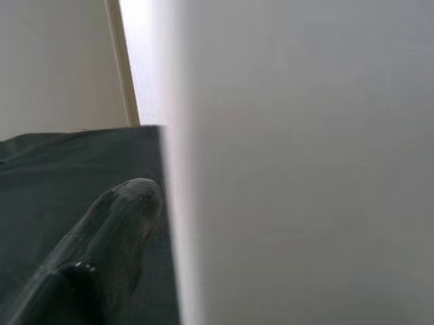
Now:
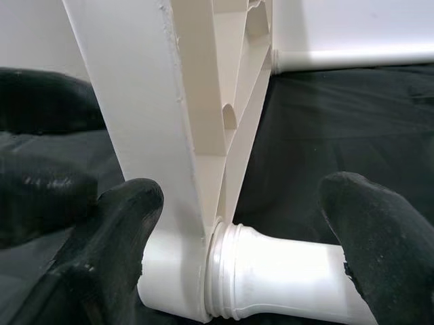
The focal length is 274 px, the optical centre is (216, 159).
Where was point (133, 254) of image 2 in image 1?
on the gripper
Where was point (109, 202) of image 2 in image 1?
on the gripper
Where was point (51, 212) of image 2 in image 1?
moved
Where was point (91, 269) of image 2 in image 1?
on the gripper
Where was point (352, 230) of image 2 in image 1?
on the gripper
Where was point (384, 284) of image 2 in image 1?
on the gripper
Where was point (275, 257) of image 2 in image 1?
out of view
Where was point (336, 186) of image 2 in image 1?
on the gripper
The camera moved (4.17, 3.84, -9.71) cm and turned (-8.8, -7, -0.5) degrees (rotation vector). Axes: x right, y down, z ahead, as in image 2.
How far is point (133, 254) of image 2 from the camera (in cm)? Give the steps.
Match in image 1: it moves with the camera, so can't triangulate
Estimated depth ≈ 7.4 cm
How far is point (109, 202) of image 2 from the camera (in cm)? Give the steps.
Match in image 1: it moves with the camera, so can't triangulate
Estimated depth ≈ 7.4 cm
